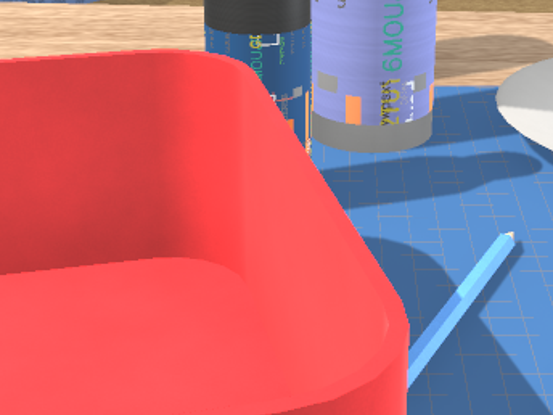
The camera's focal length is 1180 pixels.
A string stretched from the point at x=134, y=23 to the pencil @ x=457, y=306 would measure 44.6 centimeters.
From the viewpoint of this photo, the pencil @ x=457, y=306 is 43.4 centimeters away.
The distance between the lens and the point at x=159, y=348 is 42.1 centimeters.
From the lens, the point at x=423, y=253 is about 49.1 centimeters away.
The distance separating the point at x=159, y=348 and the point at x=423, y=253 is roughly 12.7 centimeters.
